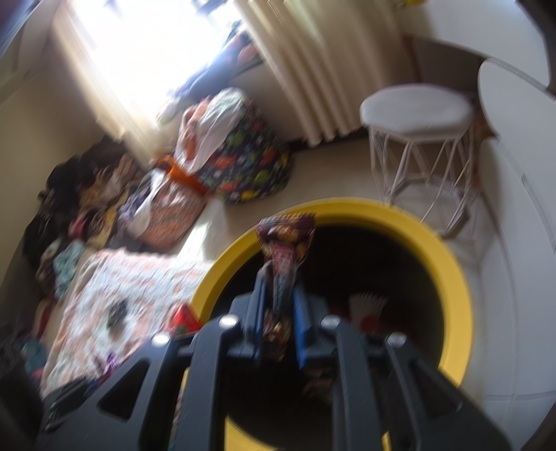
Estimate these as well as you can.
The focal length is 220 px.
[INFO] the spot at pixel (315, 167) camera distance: 121.7 cm.
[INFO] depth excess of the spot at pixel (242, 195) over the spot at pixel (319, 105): 25.1 cm.
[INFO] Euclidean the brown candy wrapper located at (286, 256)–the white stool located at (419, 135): 47.6 cm.
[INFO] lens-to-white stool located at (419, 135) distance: 39.0 cm.
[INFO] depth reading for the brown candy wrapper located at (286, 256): 11.4 cm.
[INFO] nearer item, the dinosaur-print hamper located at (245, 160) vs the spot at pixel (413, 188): The spot at pixel (413, 188).
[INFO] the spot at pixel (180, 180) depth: 146.4 cm.
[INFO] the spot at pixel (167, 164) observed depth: 144.0 cm.
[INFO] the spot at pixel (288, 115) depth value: 116.5 cm.
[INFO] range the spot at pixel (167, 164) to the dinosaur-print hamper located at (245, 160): 78.1 cm.
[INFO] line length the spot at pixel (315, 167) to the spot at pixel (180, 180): 96.3 cm.
